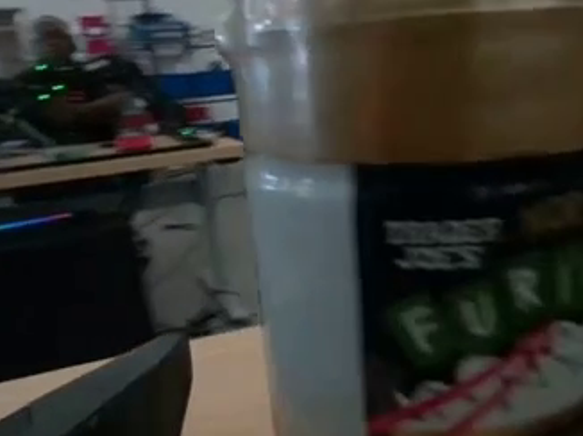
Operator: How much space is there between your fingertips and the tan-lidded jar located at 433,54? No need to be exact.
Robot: approx 6 centimetres
